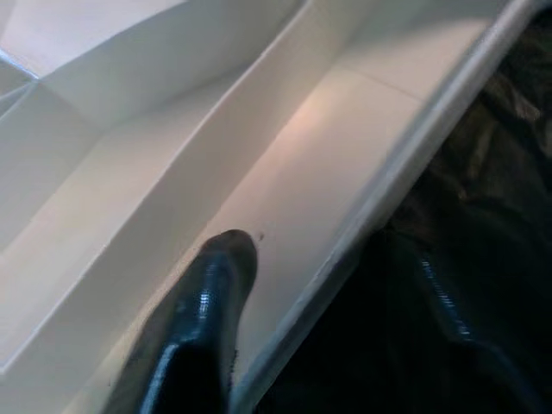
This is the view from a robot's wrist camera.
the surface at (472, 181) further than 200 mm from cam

No

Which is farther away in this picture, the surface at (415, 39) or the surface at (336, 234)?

The surface at (415, 39)

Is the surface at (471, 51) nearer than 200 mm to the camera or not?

Yes

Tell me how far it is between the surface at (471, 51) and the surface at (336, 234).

63 mm

